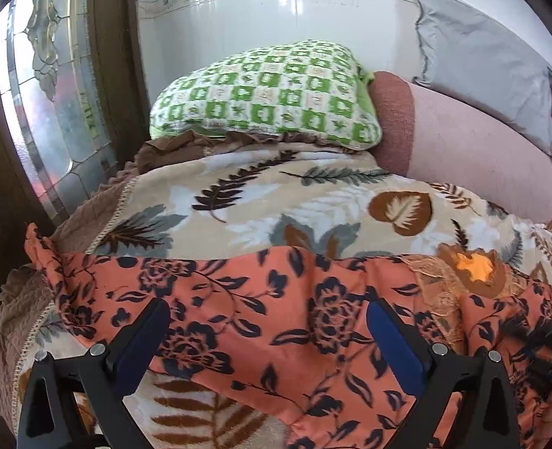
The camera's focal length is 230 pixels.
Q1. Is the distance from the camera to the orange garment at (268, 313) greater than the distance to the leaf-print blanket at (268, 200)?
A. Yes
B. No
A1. B. No

